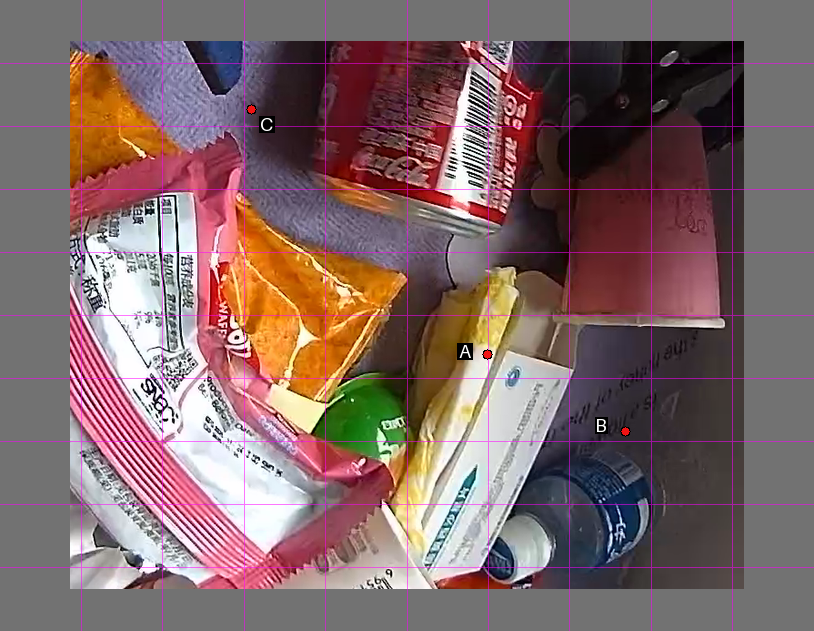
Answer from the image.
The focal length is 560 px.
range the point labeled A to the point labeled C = 11 centimeters
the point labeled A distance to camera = 19 centimeters
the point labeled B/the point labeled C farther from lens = the point labeled B
